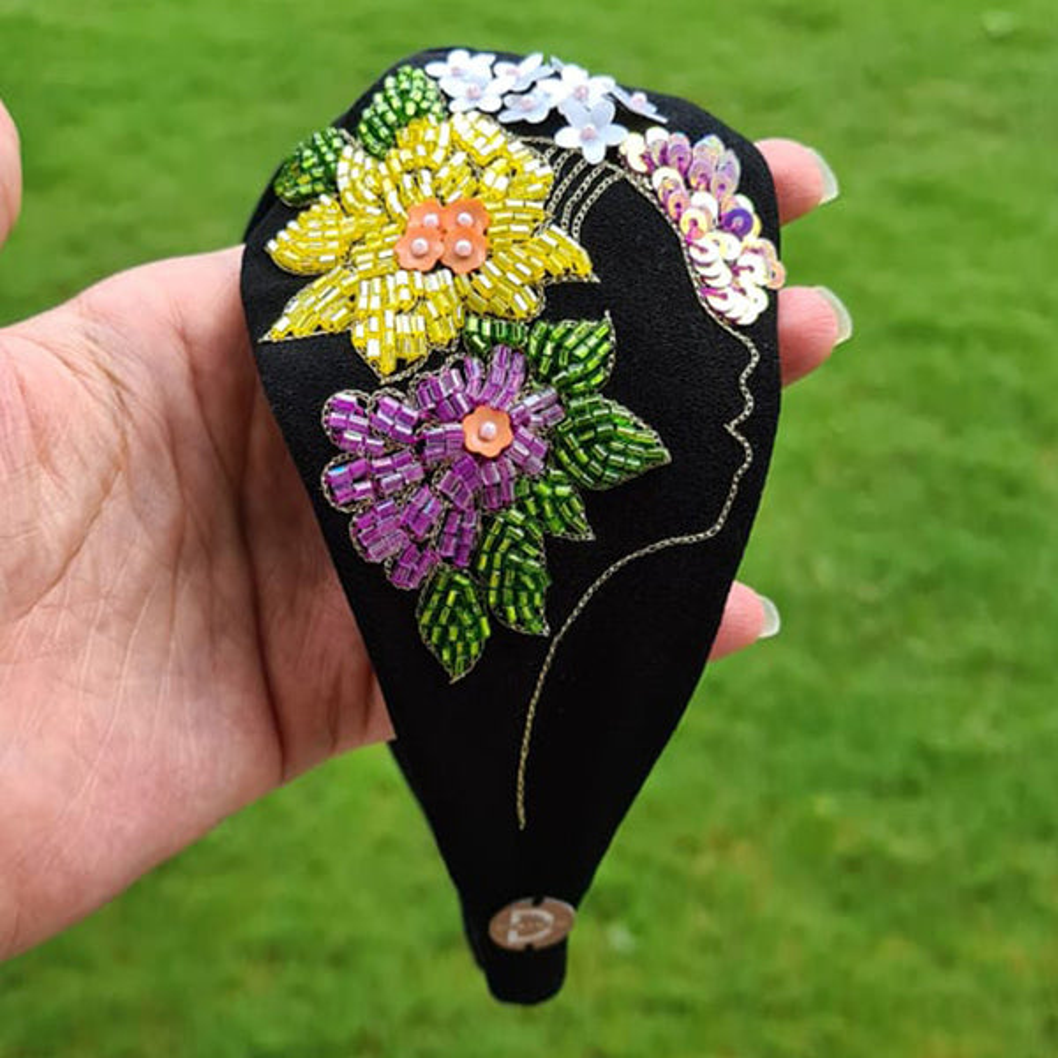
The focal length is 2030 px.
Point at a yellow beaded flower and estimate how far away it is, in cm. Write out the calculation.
Location: (425, 240)
Edges: (267, 335), (552, 180)
Apparent span = √((552 - 267)² + (335 - 180)²) = 324 px
True span ≈ 5.4 cm
Distance from the camera = focal length · true span / apparent span = 2030 · 5.4 / 324 = 33.8 cm
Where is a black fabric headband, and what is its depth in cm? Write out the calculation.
Location: (524, 438)
Edges: (510, 57), (545, 995)
Apparent span = √((545 - 510)² + (995 - 57)²) = 939 px
True span ≈ 15.4 cm
Distance from the camera = focal length · true span / apparent span = 2030 · 15.4 / 939 = 33.3 cm
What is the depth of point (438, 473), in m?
0.33
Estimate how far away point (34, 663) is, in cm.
33.4
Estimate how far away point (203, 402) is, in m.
0.36
